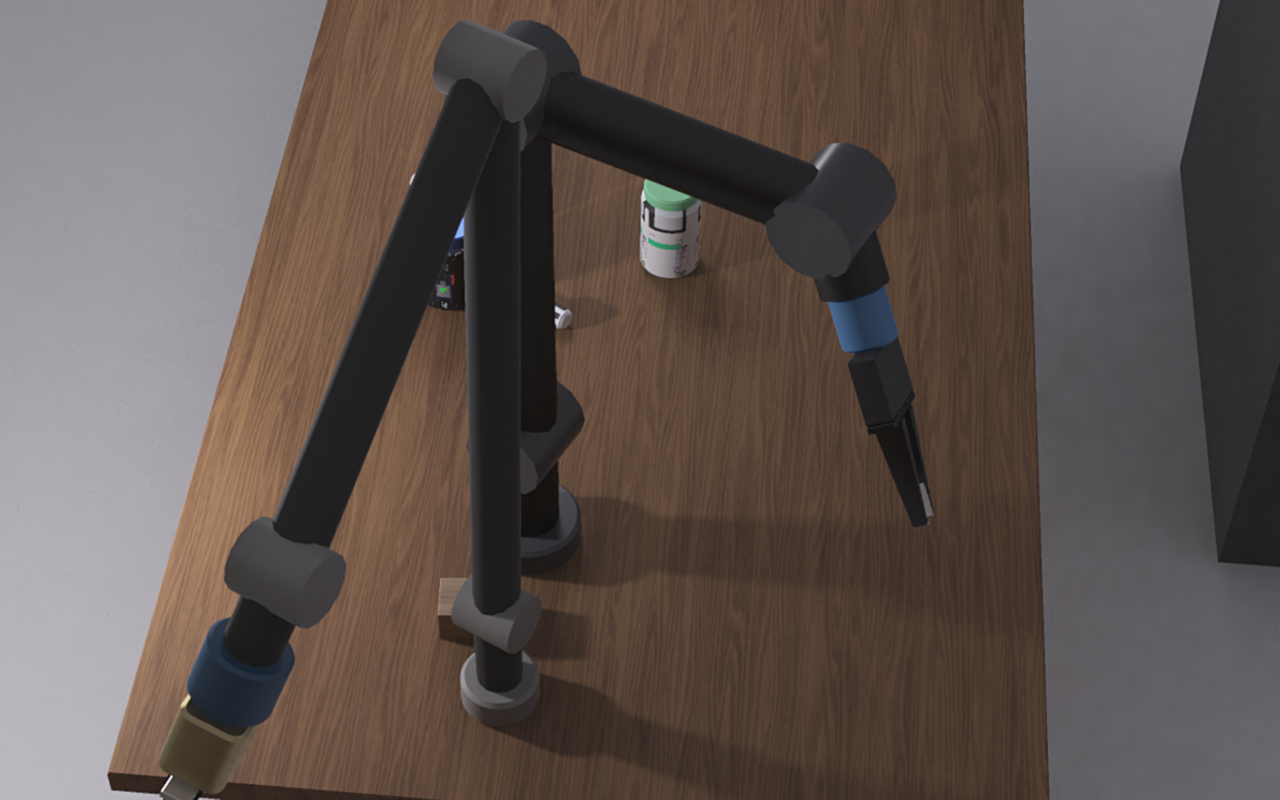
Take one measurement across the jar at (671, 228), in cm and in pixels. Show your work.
True size ≈ 6.4 cm
Edges: (641, 227), (700, 230)
Size in the image = √((700 - 641)² + (230 - 227)²) = 59 px
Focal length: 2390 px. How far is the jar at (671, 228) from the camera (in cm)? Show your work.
Depth = focal length × true size / size in the image = 2390 × 6.4 / 59 = 259.3 cm
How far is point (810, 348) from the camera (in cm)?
258.3
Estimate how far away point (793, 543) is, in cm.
239.8
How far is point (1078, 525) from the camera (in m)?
3.373
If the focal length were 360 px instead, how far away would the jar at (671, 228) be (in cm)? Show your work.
Depth = focal length × true size / size in the image = 360 × 6.4 / 59 = 39.1 cm
